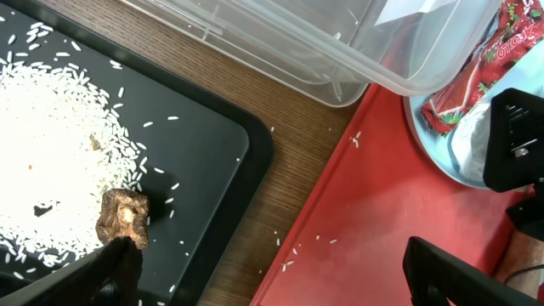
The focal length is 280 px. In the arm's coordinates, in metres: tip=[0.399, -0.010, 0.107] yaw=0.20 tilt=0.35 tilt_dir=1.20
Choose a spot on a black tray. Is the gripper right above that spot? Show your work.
Black tray: at (213, 144)
Going straight down, the gripper lands at: (241, 174)
Gap right in the picture ≈ -0.019 m
Gap up in the picture ≈ 0.022 m
Picture right, in the arm's axes = (cos(yaw), sin(yaw)) = (cos(0.20), sin(0.20)) = (0.980, 0.199)
Picture up, in the arm's axes = (-sin(yaw), cos(yaw)) = (-0.199, 0.980)
Move = gap right × picture right + gap up × picture up = -0.019 × (0.980, 0.199) + 0.022 × (-0.199, 0.980) = (-0.023, 0.018) m
New position = tip + move = (0.399, -0.010) + (-0.023, 0.018) = (0.376, 0.008) m
Distance to move = √((-0.023)² + 0.018²) = 0.029 m
Lined up (within 0.02 m)? 0.029 ≥ 0.02, so no
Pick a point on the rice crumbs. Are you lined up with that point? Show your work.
Rice crumbs: at (51, 144)
Going straight down, the gripper lands at: (241, 174)
Gap right in the picture ≈ -0.123 m
Gap up in the picture ≈ 0.024 m
Picture right, in the arm's axes = (cos(yaw), sin(yaw)) = (cos(0.20), sin(0.20)) = (0.980, 0.199)
Picture up, in the arm's axes = (-sin(yaw), cos(yaw)) = (-0.199, 0.980)
Move = gap right × picture right + gap up × picture up = -0.123 × (0.980, 0.199) + 0.024 × (-0.199, 0.980) = (-0.125, -0.001) m
New position = tip + move = (0.399, -0.010) + (-0.125, -0.001) = (0.274, -0.011) m
Distance to move = √((-0.125)² + (-0.001)²) = 0.125 m
Lined up (within 0.02 m)? 0.125 ≥ 0.02, so no
